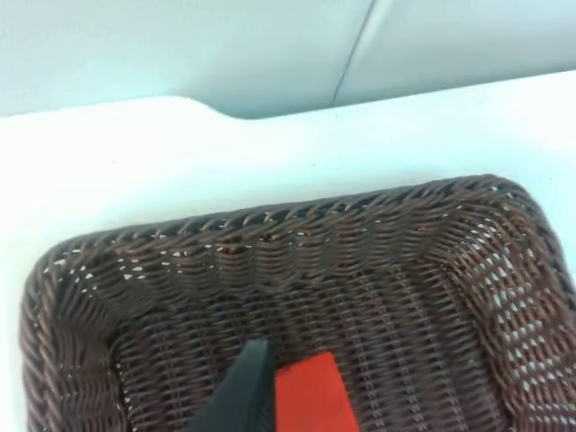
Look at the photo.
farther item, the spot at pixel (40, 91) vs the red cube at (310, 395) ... The spot at pixel (40, 91).
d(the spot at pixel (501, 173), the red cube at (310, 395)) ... 23.9 cm.
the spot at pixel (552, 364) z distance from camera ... 32.1 cm.
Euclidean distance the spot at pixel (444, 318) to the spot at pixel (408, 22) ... 20.6 cm.
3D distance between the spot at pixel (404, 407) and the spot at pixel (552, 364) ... 8.8 cm.
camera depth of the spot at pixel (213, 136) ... 38.9 cm.
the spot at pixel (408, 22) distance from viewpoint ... 39.2 cm.
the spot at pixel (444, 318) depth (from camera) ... 35.7 cm.
